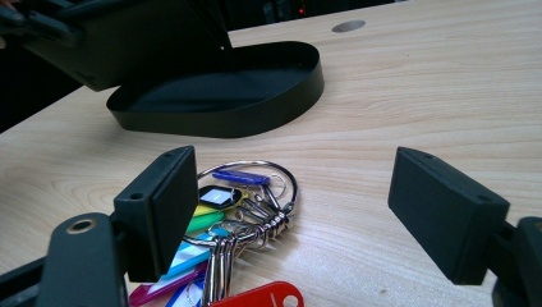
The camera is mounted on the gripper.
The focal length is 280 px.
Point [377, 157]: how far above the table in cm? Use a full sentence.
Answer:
Relative to the table, the height of point [377, 157] is 0.0 centimeters.
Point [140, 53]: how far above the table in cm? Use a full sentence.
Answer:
Point [140, 53] is 7.4 centimeters above the table.
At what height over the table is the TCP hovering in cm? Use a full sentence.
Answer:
The fingertips are 6.0 centimeters off the table.
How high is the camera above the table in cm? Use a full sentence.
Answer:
The lens's height over the table is 13.6 centimeters.
